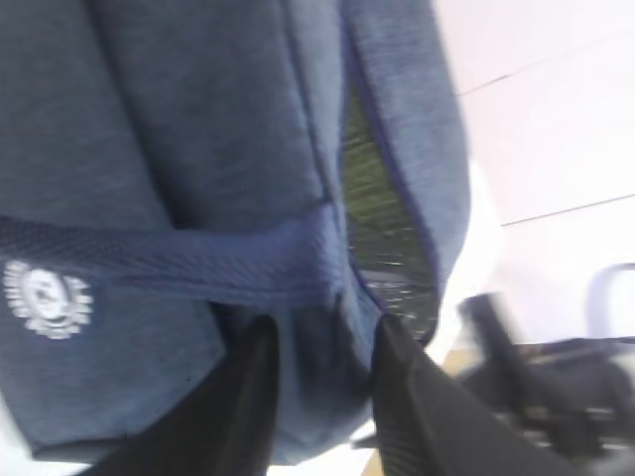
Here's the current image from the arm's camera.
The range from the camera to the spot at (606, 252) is 904mm.
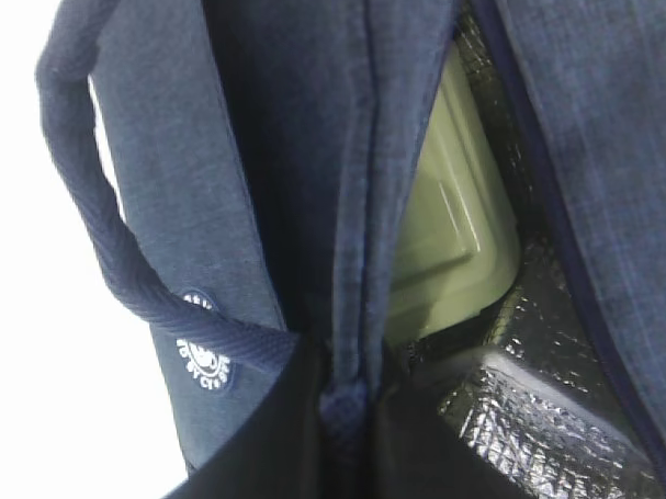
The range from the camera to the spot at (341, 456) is 90mm.
